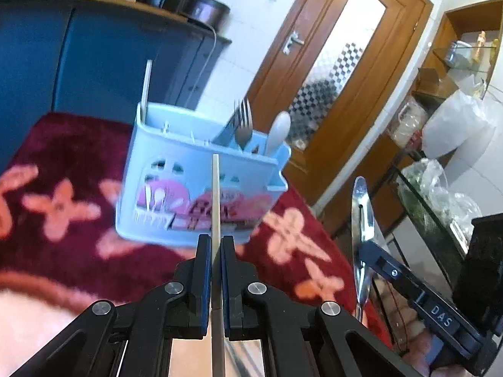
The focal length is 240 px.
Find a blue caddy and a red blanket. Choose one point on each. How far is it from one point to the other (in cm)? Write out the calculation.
Blue caddy: pixel (202, 183), depth ≈ 22.8 cm
Red blanket: pixel (71, 251), depth ≈ 20.0 cm
Gap across the image ≈ 15.4 cm
Depth gap = 22.8 − 20.0 = 2.8 cm
Total distance = √(gap across the image² + depth gap²) = √(15.4² + 2.8²) = 15.7 cm
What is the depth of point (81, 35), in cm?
44.7
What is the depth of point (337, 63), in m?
1.256
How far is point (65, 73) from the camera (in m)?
0.486
